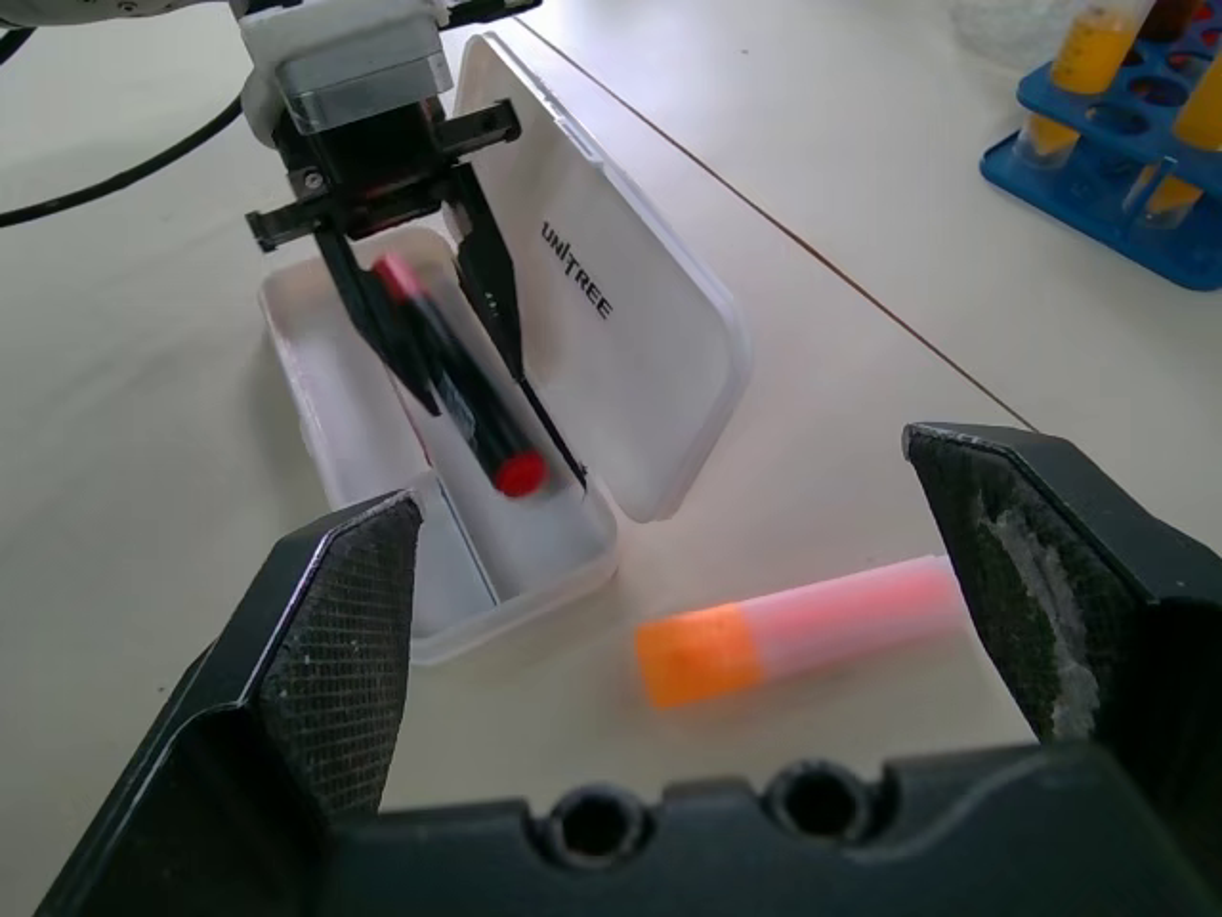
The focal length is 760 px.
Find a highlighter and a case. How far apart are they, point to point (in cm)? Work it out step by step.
Highlighter: at (732, 648), depth ≈ 24.5 cm
Case: at (634, 339), depth ≈ 25.0 cm
Gap in the image plane ≈ 10.6 cm
Depth gap = 25.0 - 24.5 = 0.5 cm
Straight-line distance = sqrt(gap in the image plane^2 + depth gap^2) = sqrt(10.6^2 + 0.5^2) = 10.6 cm
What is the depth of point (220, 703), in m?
0.059
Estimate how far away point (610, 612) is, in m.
0.261
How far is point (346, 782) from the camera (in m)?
0.070
